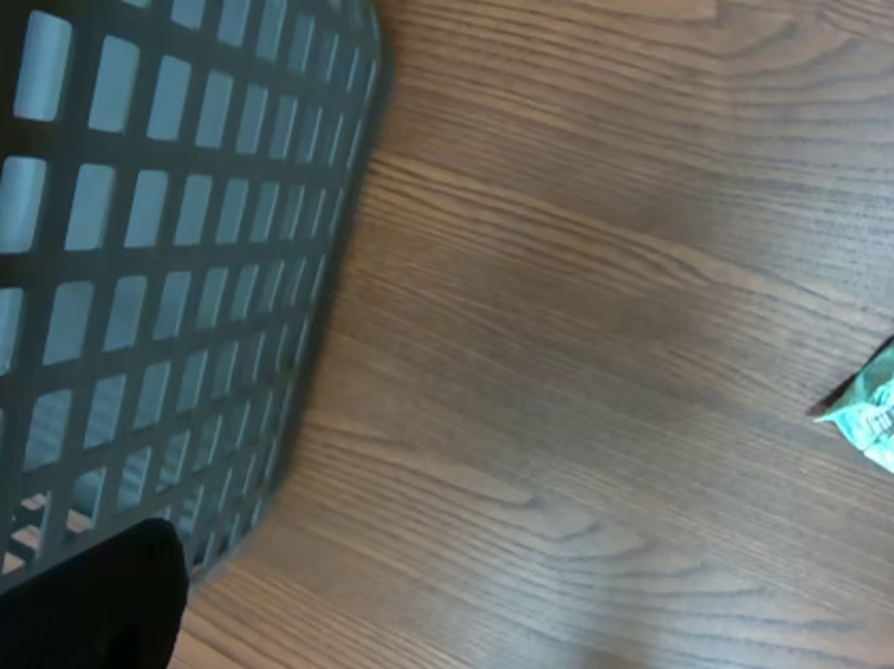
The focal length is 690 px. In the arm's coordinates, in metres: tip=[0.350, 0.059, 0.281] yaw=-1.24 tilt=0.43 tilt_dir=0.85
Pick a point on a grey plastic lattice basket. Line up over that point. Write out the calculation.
Grey plastic lattice basket: pixel (90, 306)
Where the gripper would land: (651, 336)
Error right in the picture: about -0.160 m
Error up in the picture: about 0.025 m
Picture right, in the arm's axes = (cos(yaw), sin(yaw)) = (cos(-1.24), sin(-1.24)) = (0.325, -0.946)
Picture up, in the arm's axes = (-sin(yaw), cos(yaw)) = (0.946, 0.325)
Move = error right * picture right + error up * picture up = -0.160 * (0.325, -0.946) + 0.025 * (0.946, 0.325) = (-0.028, 0.159) m
Target = tip + move = (0.350, 0.059) + (-0.028, 0.159) = (0.322, 0.218) m
Length of the move = sqrt((-0.028)^2 + 0.159^2) = 0.161 m
Lined up to begin with (within 0.02 m)? 0.161 >= 0.02, so no
